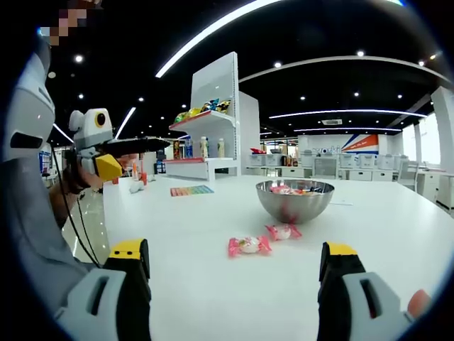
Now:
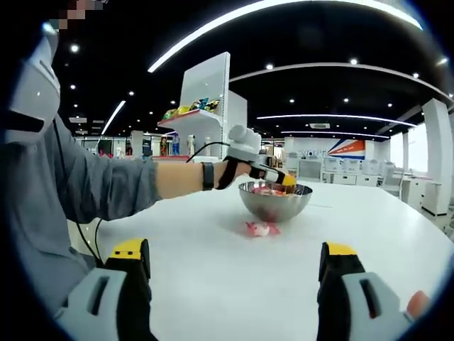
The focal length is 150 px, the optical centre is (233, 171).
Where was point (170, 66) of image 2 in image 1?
[178, 70]
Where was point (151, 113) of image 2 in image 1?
[162, 118]
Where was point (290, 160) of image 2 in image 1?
[305, 158]
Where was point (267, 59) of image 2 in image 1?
[274, 57]
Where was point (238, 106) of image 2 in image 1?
[250, 107]
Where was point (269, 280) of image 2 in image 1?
[293, 289]
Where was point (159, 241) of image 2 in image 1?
[169, 245]
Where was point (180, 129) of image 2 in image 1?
[192, 132]
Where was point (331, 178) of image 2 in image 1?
[347, 175]
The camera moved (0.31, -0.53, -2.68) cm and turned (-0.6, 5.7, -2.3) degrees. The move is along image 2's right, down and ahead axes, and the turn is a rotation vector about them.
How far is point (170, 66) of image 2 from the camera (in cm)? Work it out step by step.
In image 1: (178, 70)
Lens distortion: too large to triangulate
Depth by eye ≈ 241.7 cm
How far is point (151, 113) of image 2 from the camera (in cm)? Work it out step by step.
In image 1: (162, 118)
Lens distortion: too large to triangulate
Depth by eye ≈ 470.9 cm
